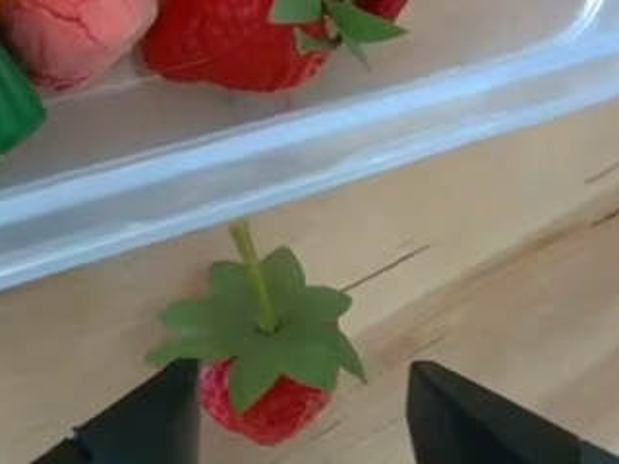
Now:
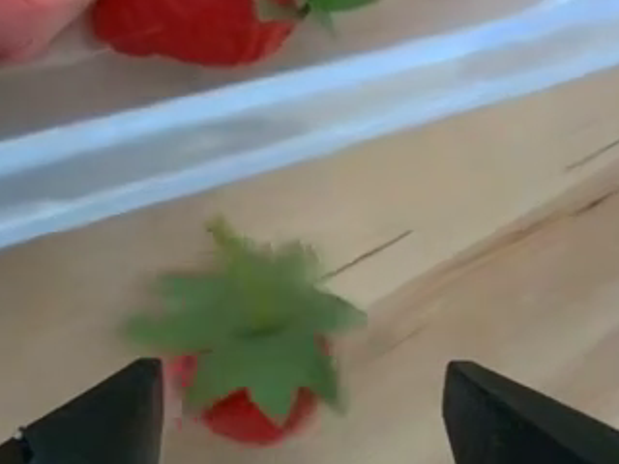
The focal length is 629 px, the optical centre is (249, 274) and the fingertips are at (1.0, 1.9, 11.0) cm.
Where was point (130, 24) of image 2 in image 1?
[180, 55]
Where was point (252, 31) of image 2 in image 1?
[290, 62]
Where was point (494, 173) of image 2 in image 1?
[515, 187]
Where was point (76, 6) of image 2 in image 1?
[131, 41]
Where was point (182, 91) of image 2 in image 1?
[225, 115]
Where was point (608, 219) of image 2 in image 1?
out of view
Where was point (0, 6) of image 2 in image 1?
[68, 45]
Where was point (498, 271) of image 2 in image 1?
[519, 280]
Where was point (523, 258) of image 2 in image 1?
[545, 266]
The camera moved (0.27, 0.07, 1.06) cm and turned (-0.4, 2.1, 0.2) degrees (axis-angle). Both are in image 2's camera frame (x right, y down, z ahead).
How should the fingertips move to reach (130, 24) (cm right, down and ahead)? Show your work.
Same point in image 1: (180, 55)
Lens distortion: small
Without the rotation = (180, 55) rotated by (0.4, -2.1, -0.2) degrees = (156, 49)
Parallax in x = 156 - 130 = 26 px
Pixels from centre = 156 - 249 = -93 px
Depth = (focal length * move right - pixels from centre * move ahead) / parallax = (629 * 0.27 - (-93) * 1.06) / 26 = (169.83 - (-98.58)) / 26 = 268.41 / 26 = 10.3 cm
Right of the camera = (x - centre x) * depth / focal length = (130 - 249) * 10.3 / 629 = -1.9 cm
Down from the camera = (y - centre y) * depth / focal length = (24 - 274) * 10.3 / 629 = -4.1 cm
From the fingertips = (right, down, depth) - fingertips = (-1.9, -4.1, 10.3) - (1.0, 1.9, 11.0) = (-2.9, -6.0, -0.7) cm
Between the fingers? no
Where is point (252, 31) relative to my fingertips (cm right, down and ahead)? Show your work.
Same point in image 1: (290, 62)
Lens distortion: small
Without the rotation = (290, 62) rotated by (0.4, -2.1, -0.2) degrees = (266, 57)
Parallax in y = 57 - 31 = 26 px
Pixels from centre = 57 - 274 = -217 px
Depth = (focal length * move down - pixels from centre * move ahead) / parallax = (629 * 0.07 - (-217) * 1.06) / 26 = (44.03 - (-230.02)) / 26 = 274.05 / 26 = 10.5 cm
Right of the camera = (x - centre x) * depth / focal length = (252 - 249) * 10.5 / 629 = 0.1 cm
Down from the camera = (y - centre y) * depth / focal length = (31 - 274) * 10.5 / 629 = -4.1 cm
From the fingertips = (right, down, depth) - fingertips = (0.1, -4.1, 10.5) - (1.0, 1.9, 11.0) = (-0.9, -6.0, -0.5) cm
Between the fingers? no
